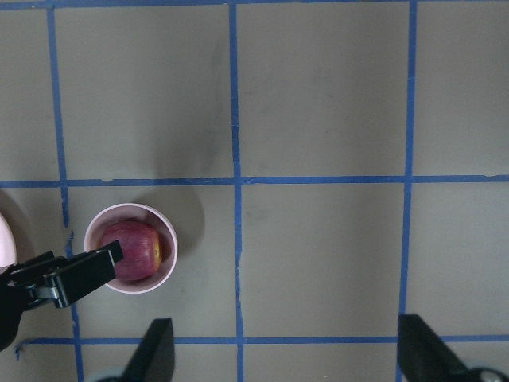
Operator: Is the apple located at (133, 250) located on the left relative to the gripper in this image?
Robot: yes
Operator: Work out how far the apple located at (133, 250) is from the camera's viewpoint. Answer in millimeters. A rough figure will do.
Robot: roughly 465 mm
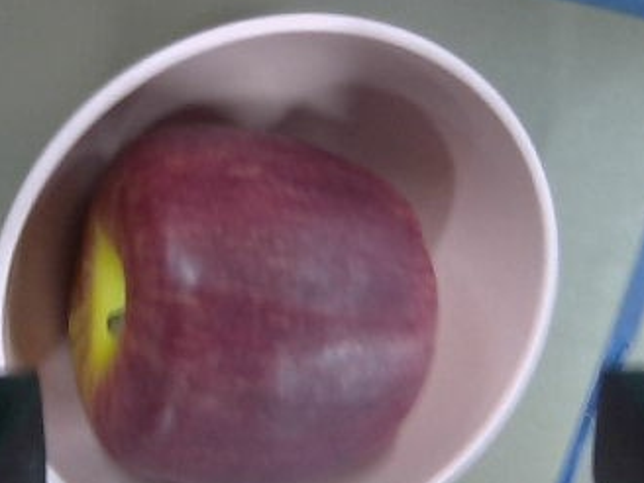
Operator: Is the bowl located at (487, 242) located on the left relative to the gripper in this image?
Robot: no
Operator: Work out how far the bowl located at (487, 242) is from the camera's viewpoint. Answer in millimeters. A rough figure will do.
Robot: roughly 219 mm
